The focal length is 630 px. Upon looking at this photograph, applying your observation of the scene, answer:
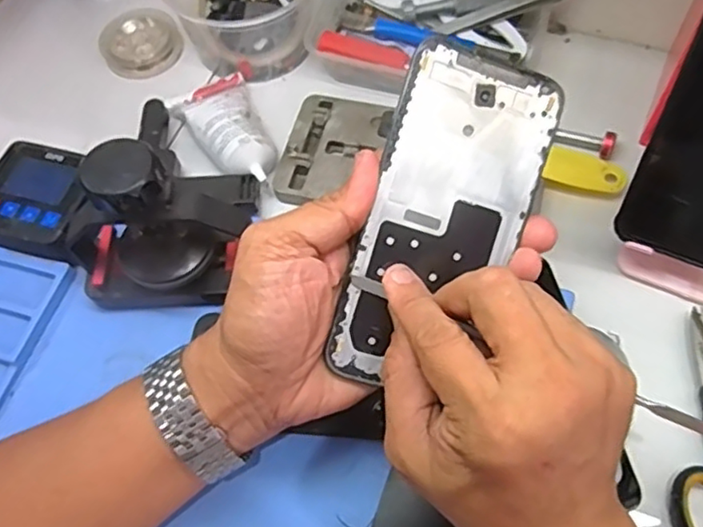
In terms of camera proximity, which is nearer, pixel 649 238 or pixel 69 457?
pixel 69 457

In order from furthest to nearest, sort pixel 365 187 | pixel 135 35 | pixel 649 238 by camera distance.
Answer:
pixel 135 35 → pixel 649 238 → pixel 365 187

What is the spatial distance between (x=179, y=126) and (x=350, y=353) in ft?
0.876

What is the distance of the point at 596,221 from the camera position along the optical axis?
0.411 m

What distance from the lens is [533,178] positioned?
0.969 ft

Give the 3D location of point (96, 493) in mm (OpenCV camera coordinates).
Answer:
(-114, 104, 283)

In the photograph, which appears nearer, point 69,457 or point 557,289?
point 69,457

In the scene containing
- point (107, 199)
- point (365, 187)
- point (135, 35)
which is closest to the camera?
point (365, 187)

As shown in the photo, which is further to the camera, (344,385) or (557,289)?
(557,289)

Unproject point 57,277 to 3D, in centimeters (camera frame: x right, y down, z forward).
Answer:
(-18.4, 1.1, 40.7)

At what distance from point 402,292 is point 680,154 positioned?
0.185 meters

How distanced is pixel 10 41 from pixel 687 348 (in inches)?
22.40

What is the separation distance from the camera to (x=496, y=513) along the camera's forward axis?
9.05 inches

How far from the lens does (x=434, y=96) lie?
0.288 meters

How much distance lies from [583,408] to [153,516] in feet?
0.680

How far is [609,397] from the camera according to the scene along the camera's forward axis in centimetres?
23.2

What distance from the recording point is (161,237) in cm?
36.6

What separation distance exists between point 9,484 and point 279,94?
0.326 metres

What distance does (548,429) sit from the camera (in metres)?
0.211

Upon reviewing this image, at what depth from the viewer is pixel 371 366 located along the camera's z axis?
0.293 metres

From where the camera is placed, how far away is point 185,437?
28.5 centimetres

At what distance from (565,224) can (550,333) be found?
7.97 inches

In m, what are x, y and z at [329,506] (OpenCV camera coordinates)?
(-0.011, 0.133, 0.333)
